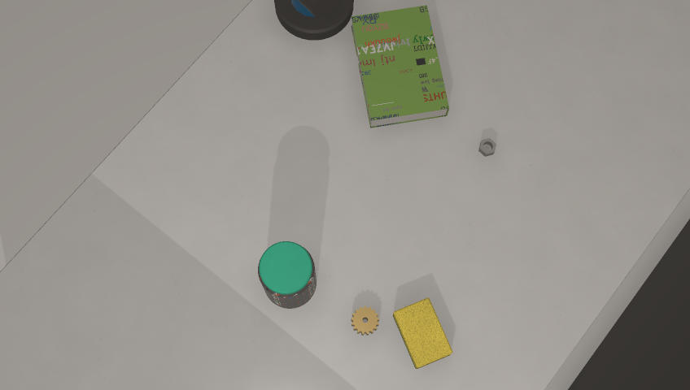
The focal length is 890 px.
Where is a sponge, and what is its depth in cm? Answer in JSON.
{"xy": [422, 333], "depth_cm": 138.1}
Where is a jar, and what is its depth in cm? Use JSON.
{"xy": [287, 275], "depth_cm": 130.3}
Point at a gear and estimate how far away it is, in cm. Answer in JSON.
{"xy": [364, 315], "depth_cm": 139.9}
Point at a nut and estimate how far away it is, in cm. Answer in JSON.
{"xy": [487, 142], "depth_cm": 149.3}
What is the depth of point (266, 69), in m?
1.54
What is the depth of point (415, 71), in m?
1.50
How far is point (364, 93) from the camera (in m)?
1.52
